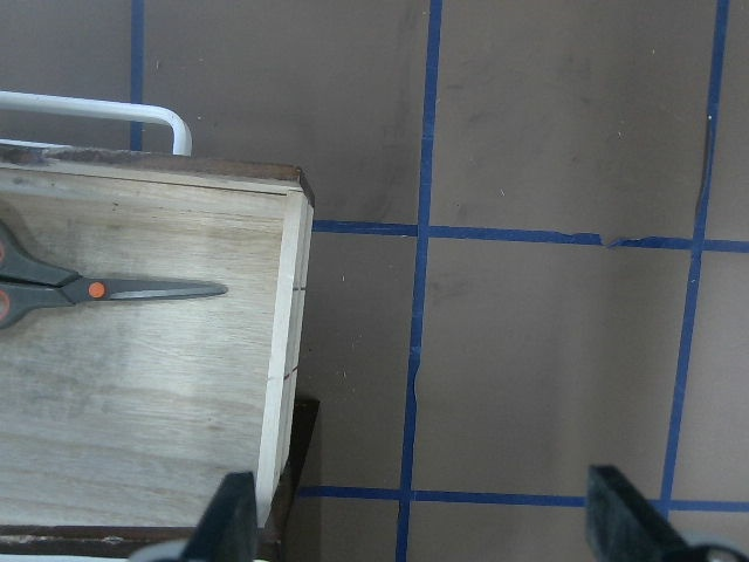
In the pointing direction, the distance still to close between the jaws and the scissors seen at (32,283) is 19 centimetres.
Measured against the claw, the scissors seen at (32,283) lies left.
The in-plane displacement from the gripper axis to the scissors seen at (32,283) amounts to 24 centimetres left and 4 centimetres up.
